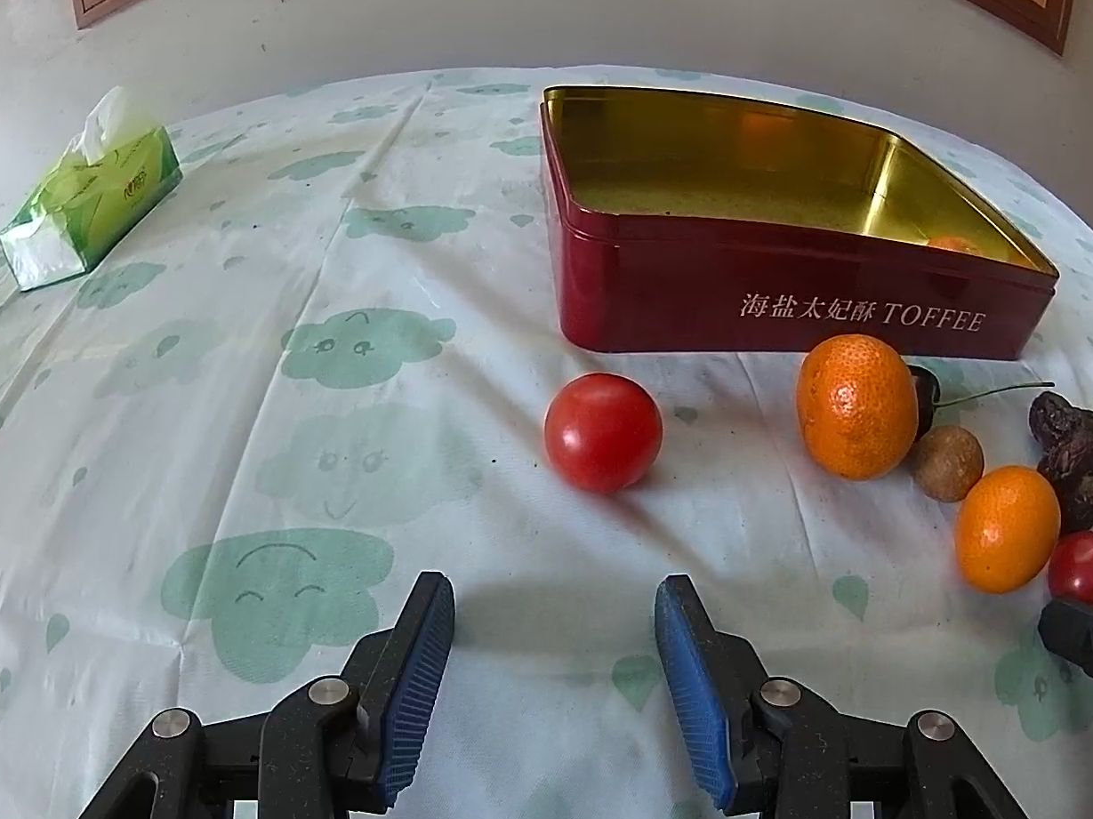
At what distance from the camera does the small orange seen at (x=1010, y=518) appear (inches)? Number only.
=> 4
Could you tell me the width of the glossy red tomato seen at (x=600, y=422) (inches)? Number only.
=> 1
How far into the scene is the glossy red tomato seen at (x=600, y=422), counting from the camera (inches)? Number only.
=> 5
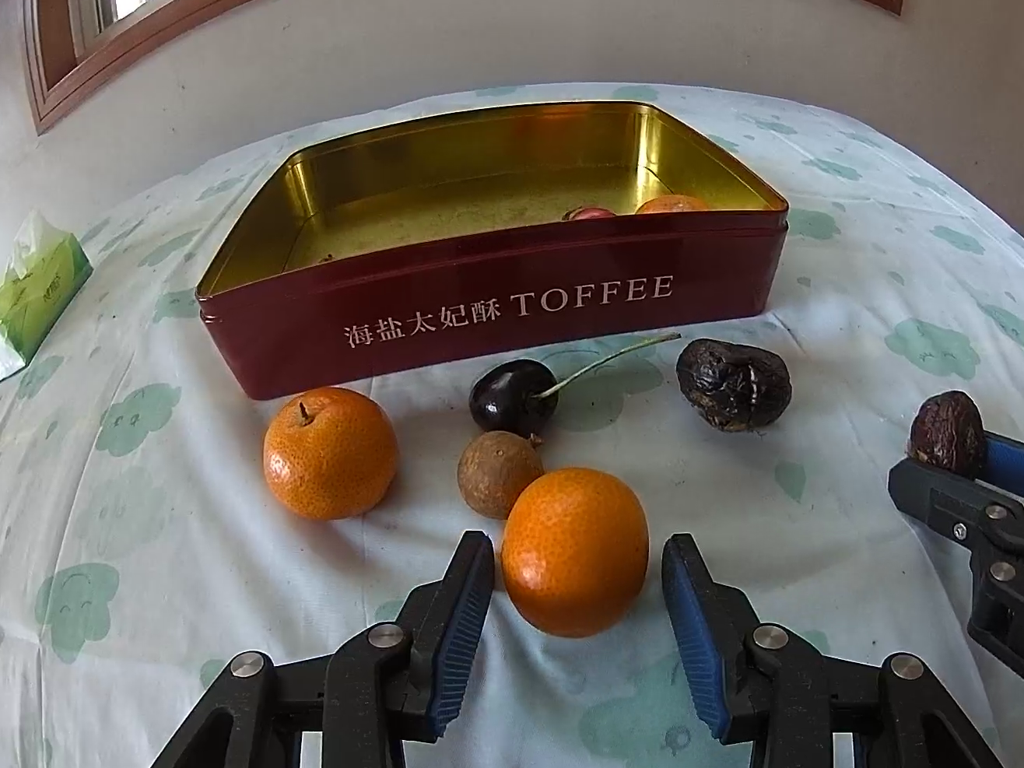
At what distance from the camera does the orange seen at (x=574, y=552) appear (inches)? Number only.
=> 4
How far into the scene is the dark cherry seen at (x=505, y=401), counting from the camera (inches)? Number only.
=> 5
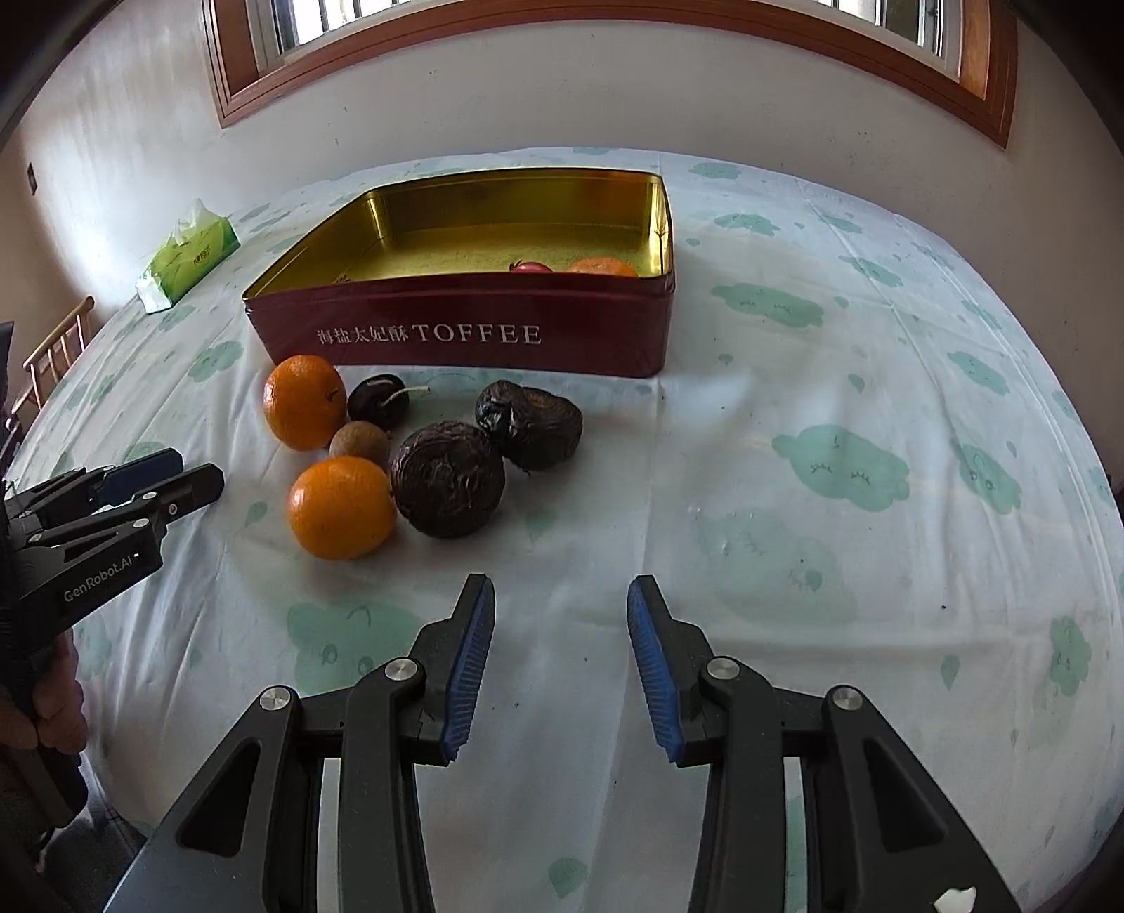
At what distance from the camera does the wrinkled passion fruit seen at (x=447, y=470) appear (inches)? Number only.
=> 5
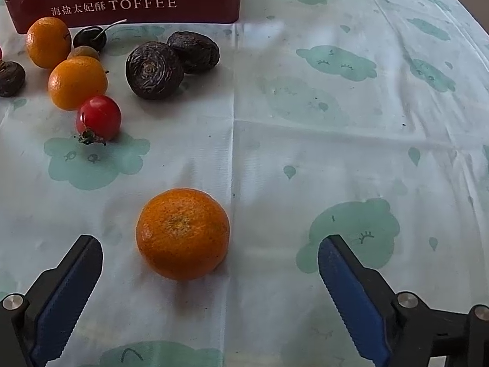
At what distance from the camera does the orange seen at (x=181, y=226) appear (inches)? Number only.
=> 5
